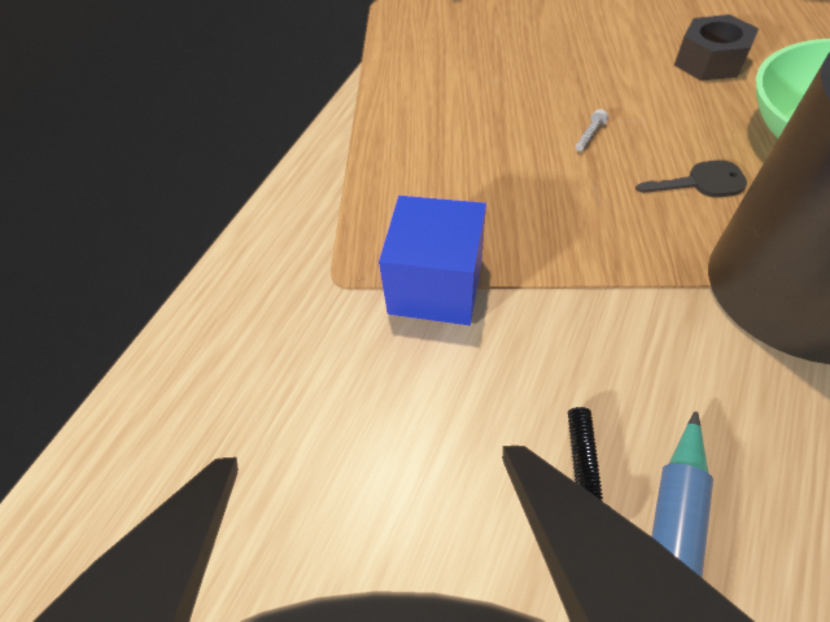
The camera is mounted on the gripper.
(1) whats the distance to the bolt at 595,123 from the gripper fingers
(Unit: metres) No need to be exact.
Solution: About 0.29 metres.
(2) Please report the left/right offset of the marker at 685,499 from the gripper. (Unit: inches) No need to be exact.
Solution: I'd say 5 inches right.
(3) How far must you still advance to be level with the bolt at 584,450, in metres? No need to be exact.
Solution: About 0.08 metres along the axis.
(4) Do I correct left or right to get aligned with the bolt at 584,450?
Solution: My answer: right.
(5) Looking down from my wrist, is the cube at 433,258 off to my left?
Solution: nope
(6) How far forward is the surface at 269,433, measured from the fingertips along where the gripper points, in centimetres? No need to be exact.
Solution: Around 12 centimetres to go.
